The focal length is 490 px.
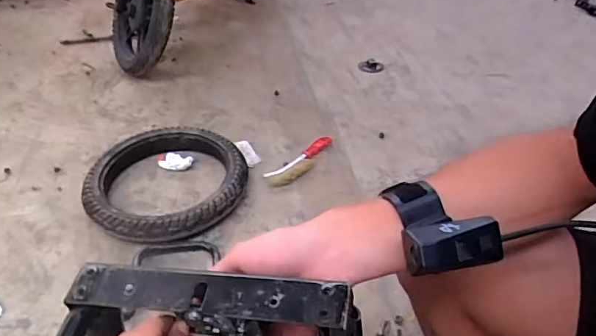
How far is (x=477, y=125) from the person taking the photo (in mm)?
1400

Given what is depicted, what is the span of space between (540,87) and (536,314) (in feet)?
4.29

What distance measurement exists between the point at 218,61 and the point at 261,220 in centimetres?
75.1

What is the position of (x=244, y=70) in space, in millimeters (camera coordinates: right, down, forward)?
(-179, -326, 1620)

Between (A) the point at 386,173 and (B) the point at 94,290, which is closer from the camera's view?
(B) the point at 94,290

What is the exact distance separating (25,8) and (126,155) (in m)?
1.18

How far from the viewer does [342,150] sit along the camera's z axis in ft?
4.16

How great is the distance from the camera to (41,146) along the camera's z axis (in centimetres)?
125.4

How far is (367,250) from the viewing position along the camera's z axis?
1.193 feet

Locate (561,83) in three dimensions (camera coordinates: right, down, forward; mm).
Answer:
(855, -274, 1574)

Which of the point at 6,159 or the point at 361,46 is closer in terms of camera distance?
the point at 6,159

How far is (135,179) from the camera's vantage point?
1.15 metres

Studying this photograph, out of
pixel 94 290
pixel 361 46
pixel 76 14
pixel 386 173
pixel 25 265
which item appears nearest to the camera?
pixel 94 290

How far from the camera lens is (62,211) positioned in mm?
1085

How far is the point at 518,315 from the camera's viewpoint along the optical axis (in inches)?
17.64

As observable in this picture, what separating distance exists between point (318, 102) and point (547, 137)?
1.08 meters

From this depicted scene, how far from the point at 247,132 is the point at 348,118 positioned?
293mm

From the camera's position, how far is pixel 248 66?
163.4 centimetres

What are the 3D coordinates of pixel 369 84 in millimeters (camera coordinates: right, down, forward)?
(225, -262, 1532)

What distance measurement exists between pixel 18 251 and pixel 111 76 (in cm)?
70.5

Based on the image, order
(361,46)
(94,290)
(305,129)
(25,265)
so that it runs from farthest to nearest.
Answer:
(361,46) → (305,129) → (25,265) → (94,290)

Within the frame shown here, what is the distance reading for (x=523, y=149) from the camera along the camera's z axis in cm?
39.6

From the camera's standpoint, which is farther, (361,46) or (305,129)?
(361,46)
